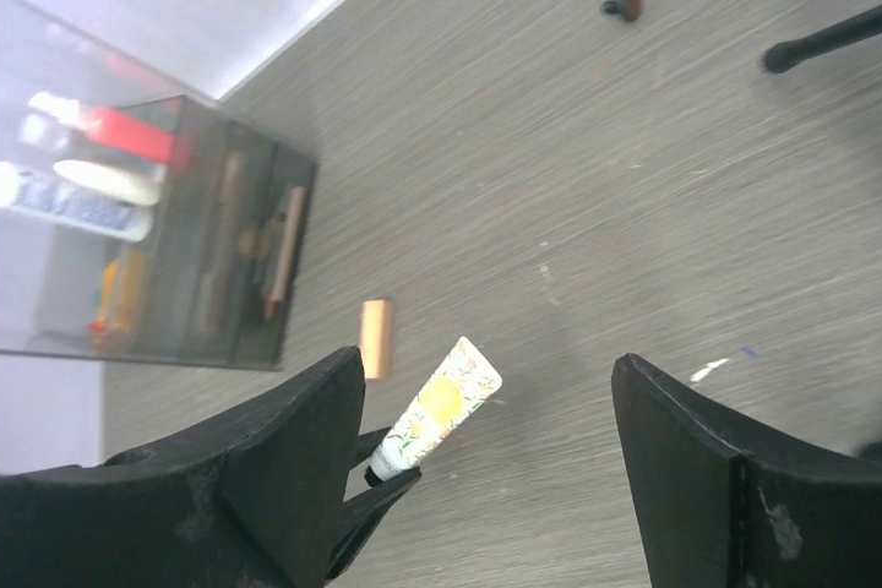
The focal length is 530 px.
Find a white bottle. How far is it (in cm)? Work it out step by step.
Position in the image: (21, 190)
Endpoints: (60, 223), (70, 185)
Size in the image = √((70 - 60)² + (223 - 185)²) = 39 px
Actual size ≈ 3.8 cm
Depth = focal length · actual size / size in the image = 530 · 3.8 / 39 = 51.6 cm
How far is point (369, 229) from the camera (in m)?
0.555
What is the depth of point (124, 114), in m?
0.491
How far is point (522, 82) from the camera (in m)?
0.487
